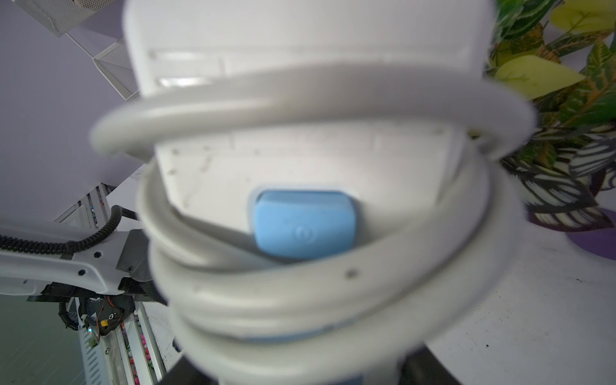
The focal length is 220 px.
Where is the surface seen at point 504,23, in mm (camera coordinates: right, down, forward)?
(161, -122, 172)

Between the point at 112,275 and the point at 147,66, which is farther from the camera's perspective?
the point at 112,275

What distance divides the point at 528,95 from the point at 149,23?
24.0 cm

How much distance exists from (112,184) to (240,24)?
872mm

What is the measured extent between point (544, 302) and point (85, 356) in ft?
2.58

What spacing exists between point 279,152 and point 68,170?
847mm

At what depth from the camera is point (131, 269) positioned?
9.38 inches

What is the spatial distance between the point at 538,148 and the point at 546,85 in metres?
0.04

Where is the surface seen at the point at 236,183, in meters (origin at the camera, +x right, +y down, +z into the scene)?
(-0.014, -0.001, 0.043)

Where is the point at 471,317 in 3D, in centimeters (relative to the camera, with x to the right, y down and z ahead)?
(24.0, 17.4, 30.9)

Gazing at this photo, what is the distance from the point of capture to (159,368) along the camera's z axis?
15.01 inches

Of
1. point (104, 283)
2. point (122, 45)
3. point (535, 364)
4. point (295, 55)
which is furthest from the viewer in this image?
point (122, 45)

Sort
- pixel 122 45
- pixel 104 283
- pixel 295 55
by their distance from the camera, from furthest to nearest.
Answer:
1. pixel 122 45
2. pixel 104 283
3. pixel 295 55

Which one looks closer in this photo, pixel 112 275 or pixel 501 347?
pixel 112 275

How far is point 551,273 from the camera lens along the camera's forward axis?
30.9 cm

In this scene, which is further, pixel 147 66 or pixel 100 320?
pixel 100 320

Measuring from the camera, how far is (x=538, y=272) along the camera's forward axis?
1.027 feet

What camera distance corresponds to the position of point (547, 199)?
0.16 metres

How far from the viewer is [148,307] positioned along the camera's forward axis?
0.44 metres

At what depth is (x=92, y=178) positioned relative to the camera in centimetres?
63.5

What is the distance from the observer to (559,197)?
15.6 cm

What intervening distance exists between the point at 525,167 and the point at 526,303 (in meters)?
0.25

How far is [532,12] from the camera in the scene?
16.7 centimetres
